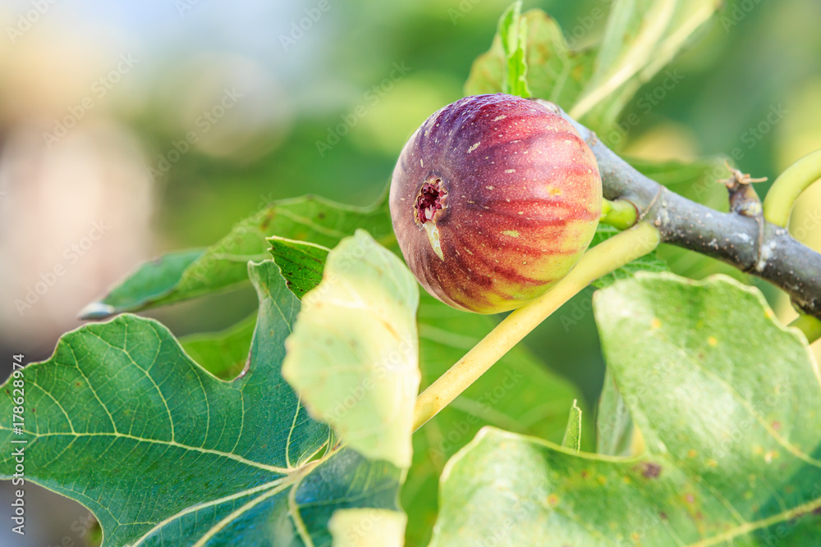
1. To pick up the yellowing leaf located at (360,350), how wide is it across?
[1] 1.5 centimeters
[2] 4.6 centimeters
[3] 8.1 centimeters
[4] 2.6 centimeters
[4] 2.6 centimeters
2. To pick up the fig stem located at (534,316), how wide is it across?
0.5 centimeters
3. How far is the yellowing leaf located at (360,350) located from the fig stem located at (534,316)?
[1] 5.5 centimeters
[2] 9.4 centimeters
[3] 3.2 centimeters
[1] 5.5 centimeters
